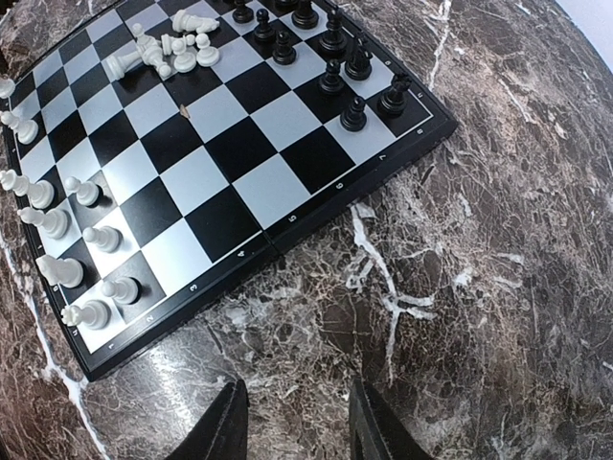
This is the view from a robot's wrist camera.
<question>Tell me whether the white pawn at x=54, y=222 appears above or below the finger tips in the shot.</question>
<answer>above</answer>
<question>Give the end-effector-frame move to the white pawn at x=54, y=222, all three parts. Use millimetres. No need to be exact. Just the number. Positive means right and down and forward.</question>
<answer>-152, -20, +89</answer>
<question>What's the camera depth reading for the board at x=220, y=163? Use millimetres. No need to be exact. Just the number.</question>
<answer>182</answer>
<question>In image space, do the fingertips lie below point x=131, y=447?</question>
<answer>no</answer>
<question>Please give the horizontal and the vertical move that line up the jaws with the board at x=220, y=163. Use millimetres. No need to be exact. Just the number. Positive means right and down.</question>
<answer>-45, -43</answer>
